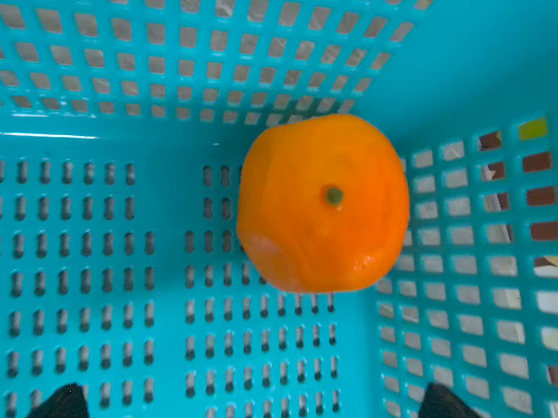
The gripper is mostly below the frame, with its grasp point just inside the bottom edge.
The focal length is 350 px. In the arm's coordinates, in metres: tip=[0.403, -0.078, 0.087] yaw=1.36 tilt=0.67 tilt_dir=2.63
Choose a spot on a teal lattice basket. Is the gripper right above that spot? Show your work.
Teal lattice basket: at (28, 68)
Going straight down, the gripper lands at: (218, 349)
Offset right in the image ≈ -0.076 m
Offset up in the image ≈ 0.099 m
Image right, in the arm's axes = (cos(yaw), sin(yaw)) = (cos(1.36), sin(1.36)) = (0.209, 0.978)
Image up, in the arm's axes = (-sin(yaw), cos(yaw)) = (-0.978, 0.209)
Move = offset right × image right + offset up × image up = -0.076 × (0.209, 0.978) + 0.099 × (-0.978, 0.209) = (-0.113, -0.054) m
Goal = tip + move = (0.403, -0.078) + (-0.113, -0.054) = (0.290, -0.132) m
Distance to move = √((-0.113)² + (-0.054)²) = 0.125 m
Lined up (within 0.02 m)? 0.125 ≥ 0.02, so no
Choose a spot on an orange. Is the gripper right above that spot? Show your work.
Orange: at (324, 189)
Going straight down, the gripper lands at: (218, 349)
Offset right in the image ≈ 0.032 m
Offset up in the image ≈ 0.062 m
Image right, in the arm's axes = (cos(yaw), sin(yaw)) = (cos(1.36), sin(1.36)) = (0.209, 0.978)
Image up, in the arm's axes = (-sin(yaw), cos(yaw)) = (-0.978, 0.209)
Move = offset right × image right + offset up × image up = 0.032 × (0.209, 0.978) + 0.062 × (-0.978, 0.209) = (-0.054, 0.044) m
Goal = tip + move = (0.403, -0.078) + (-0.054, 0.044) = (0.349, -0.034) m
Distance to move = √((-0.054)² + 0.044²) = 0.070 m
Lined up (within 0.02 m)? 0.070 ≥ 0.02, so no
